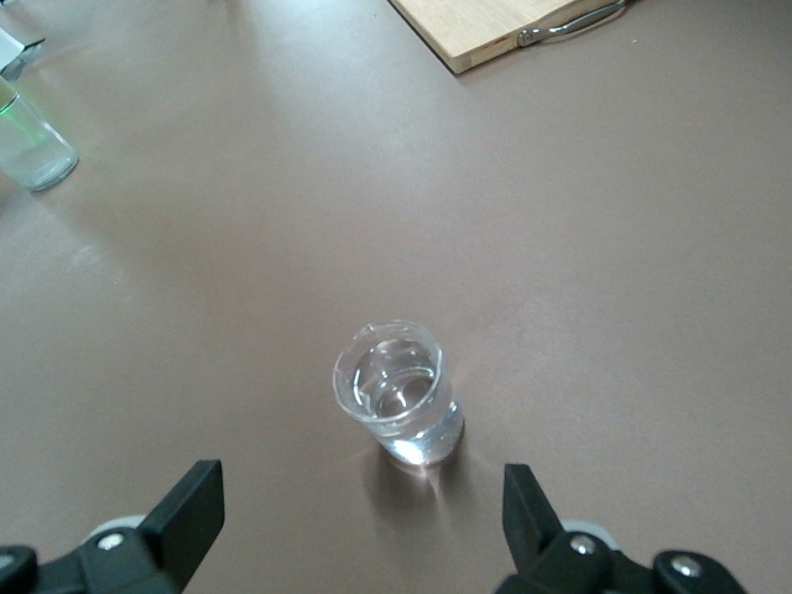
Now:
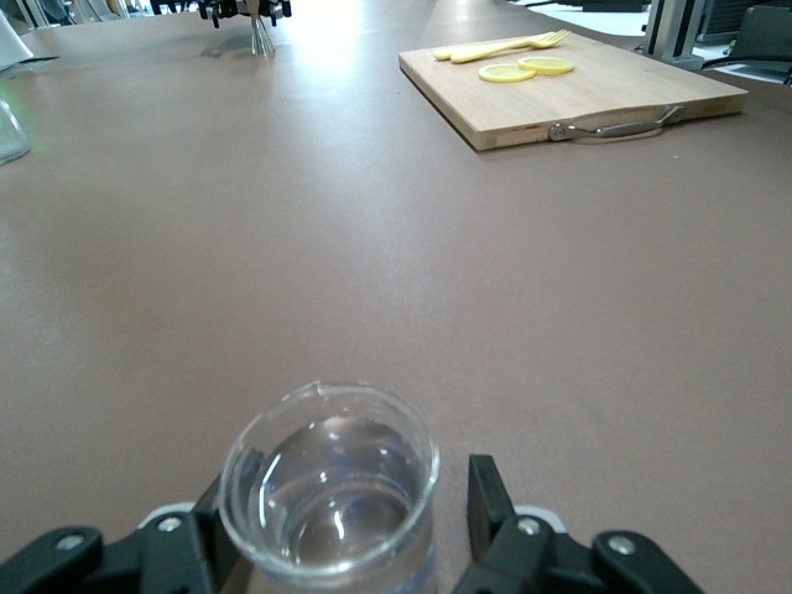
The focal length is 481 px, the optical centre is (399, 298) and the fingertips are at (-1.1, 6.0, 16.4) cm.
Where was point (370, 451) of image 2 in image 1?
[407, 355]
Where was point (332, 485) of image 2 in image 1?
[392, 378]
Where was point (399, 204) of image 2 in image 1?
[398, 148]
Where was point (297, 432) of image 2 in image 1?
[365, 354]
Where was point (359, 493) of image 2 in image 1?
[408, 379]
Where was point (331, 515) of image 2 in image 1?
[395, 394]
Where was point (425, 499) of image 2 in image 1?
[439, 370]
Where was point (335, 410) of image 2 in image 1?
[383, 338]
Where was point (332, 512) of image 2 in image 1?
[396, 393]
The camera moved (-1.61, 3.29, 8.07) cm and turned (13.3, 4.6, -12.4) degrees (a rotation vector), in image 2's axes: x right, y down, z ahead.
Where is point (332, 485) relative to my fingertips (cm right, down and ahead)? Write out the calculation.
Same point in image 1: (392, 378)
Lens distortion: small, but the shift is too small to rely on once the turn is undone
Estimated depth ≈ 14.8 cm
Right of the camera = (x − centre x) × depth ÷ focal length = (332 − 399) × 14.8 ÷ 481 = -2.1 cm
Down from the camera = (y − centre y) × depth ÷ focal length = (485 − 298) × 14.8 ÷ 481 = 5.8 cm
Offset = (right, down, depth) − fingertips = (-2.1, 5.8, 14.8) − (-1.1, 6.0, 16.4) = (-1.0, -0.2, -1.6) cm
Between the fingers? yes
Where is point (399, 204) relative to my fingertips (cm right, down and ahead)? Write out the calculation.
Same point in image 1: (398, 148)
Lens distortion: small
Corrected for the turn = (398, 148) rotated by (-13.3, -4.6, 12.4) degrees = (379, 262)
Parallax in y = 262 − 204 = 58 px
Pixels from centre = 262 − 298 = -36 px
Depth = (focal length × move down − pixels from centre × move ahead) ÷ parallax = (481 × 3.29 − (-36) × 8.07) ÷ 58 = (1582.49 − (-290.52)) ÷ 58 = 1873.01 ÷ 58 = 32.3 cm
Right of the camera = (x − centre x) × depth ÷ focal length = (399 − 399) × 32.3 ÷ 481 = 0.0 cm
Down from the camera = (y − centre y) × depth ÷ focal length = (204 − 298) × 32.3 ÷ 481 = -6.3 cm
Offset = (right, down, depth) − fingertips = (0.0, -6.3, 32.3) − (-1.1, 6.0, 16.4) = (1.1, -12.3, 15.9) cm
Between the fingers? no
